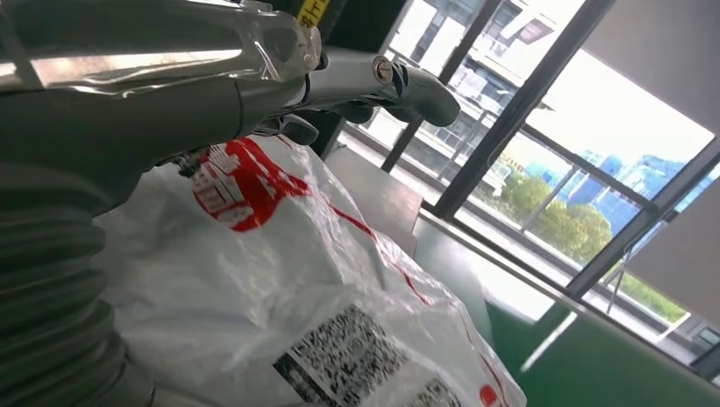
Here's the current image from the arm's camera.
Prompt: Can you tell how far point (644, 164) is from the camera (feet)? No need to be exact. Tell me briefly.
Response: Close to 9 ft.

Prompt: How far away from the viewer does point (679, 176) sit (feet)? No need to be exact. Tell me briefly.
Response: About 9 ft.

Prompt: What's the distance from my viewpoint to point (390, 19) (feet)? No need to be exact. Tell me briefly.
Response: 1 ft.

